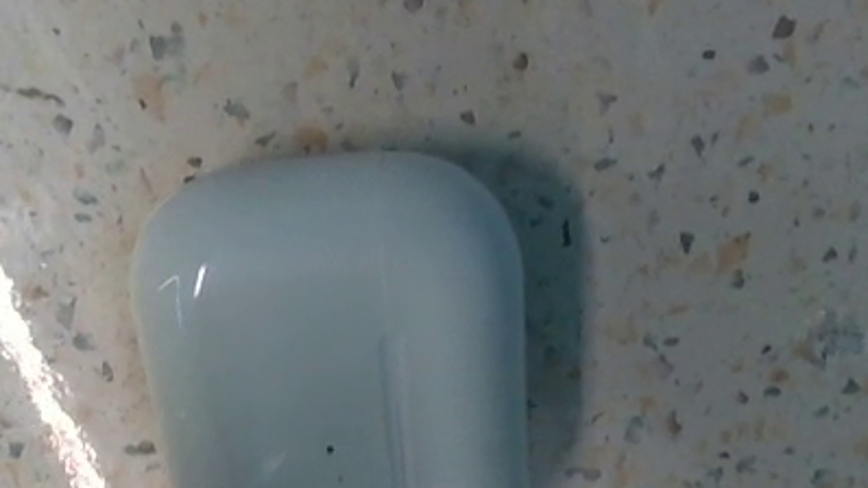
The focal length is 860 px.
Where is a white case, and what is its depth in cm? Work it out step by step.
Position in the image: (332, 382)
Opposite edges: (154, 392), (524, 380)
Span in pixels = sqrt((524 - 154)^2 + (392 - 380)^2) = 370 px
Real span: about 4.3 cm
Depth = focal length * real span / span in pixels = 860 * 4.3 / 370 = 10.0 cm
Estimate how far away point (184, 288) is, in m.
0.092
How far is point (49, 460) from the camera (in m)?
0.120
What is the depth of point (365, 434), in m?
0.095
